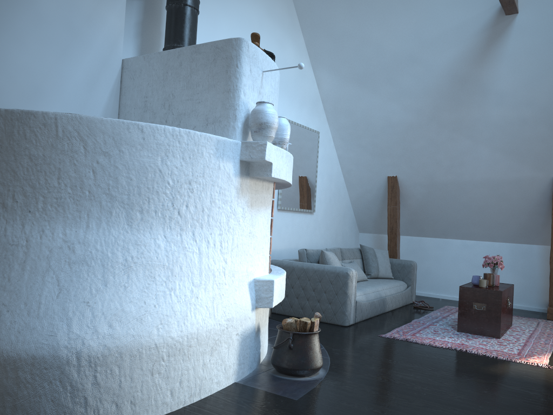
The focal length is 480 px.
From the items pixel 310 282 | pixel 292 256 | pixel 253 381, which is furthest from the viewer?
pixel 292 256

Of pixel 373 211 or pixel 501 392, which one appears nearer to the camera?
pixel 501 392

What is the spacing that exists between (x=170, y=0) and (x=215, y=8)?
109 cm

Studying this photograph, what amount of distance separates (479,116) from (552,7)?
1471mm

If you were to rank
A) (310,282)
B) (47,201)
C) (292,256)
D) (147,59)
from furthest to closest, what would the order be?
(292,256)
(310,282)
(147,59)
(47,201)

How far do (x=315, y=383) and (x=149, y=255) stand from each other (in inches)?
56.4

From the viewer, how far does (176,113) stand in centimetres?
352

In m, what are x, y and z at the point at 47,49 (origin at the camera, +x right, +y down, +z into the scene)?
(-1.60, -1.10, 3.35)

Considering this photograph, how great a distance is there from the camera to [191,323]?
8.96 ft

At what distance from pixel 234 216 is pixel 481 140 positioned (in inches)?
175

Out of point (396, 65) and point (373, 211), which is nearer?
point (396, 65)

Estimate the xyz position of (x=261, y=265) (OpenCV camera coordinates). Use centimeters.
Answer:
(-11, 43, 356)

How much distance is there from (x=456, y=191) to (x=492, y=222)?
0.72 m

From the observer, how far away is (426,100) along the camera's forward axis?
6345 millimetres

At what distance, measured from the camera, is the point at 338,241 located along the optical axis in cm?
776

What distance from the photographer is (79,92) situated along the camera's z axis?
356cm

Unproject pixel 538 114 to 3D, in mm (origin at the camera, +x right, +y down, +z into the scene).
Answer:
(3169, -1126, 5789)

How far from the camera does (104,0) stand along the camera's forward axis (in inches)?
146

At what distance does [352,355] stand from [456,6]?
4.09 m

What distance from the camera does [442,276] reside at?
763cm

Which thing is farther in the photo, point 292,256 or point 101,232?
point 292,256

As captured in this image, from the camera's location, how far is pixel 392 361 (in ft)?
12.6

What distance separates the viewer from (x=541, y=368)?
154 inches
